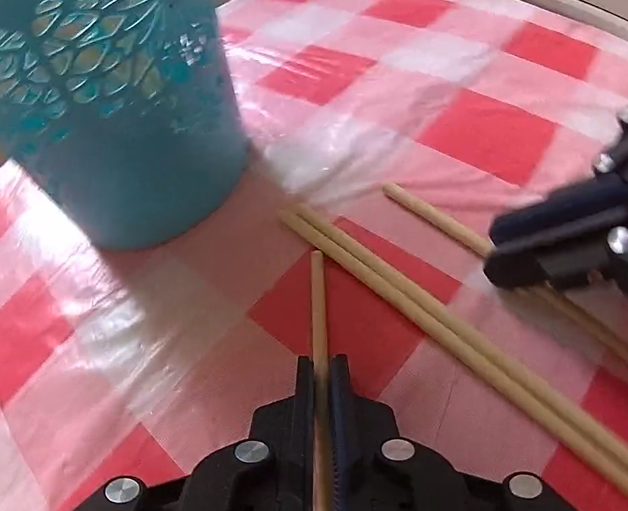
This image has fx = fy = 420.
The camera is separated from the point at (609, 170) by 114 millimeters.
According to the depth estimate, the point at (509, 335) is 127 millimeters from the camera.
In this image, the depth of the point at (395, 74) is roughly 223 millimeters.
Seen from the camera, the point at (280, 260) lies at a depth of 165 millimeters.
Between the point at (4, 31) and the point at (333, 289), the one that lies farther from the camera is the point at (333, 289).
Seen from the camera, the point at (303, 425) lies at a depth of 93 millimeters.
